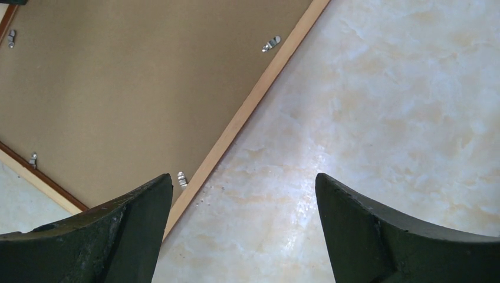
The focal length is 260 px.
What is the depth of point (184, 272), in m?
0.34
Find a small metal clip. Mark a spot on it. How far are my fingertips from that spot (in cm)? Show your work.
Where the fingertips would meet: at (243, 178), depth ≈ 14.9 cm
Small metal clip: at (273, 42), depth ≈ 28.2 cm
Forward = object depth - fingertip depth = 28.2 - 14.9 = 13.3 cm
Right of the fingertips ≈ 2.9 cm
Down from the fingertips ≈ -13.2 cm
Distance = sqrt(forward^2 + right^2 + down^2) = sqrt(13.3^2 + 2.9^2 + (-13.2)^2) = 19.0 cm
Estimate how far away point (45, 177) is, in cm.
33.8
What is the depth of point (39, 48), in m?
0.33
